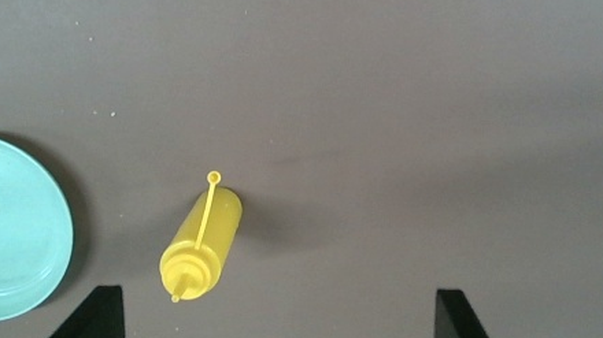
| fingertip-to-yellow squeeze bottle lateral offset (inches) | left 3.2 |
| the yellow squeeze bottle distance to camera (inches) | 15.7 |
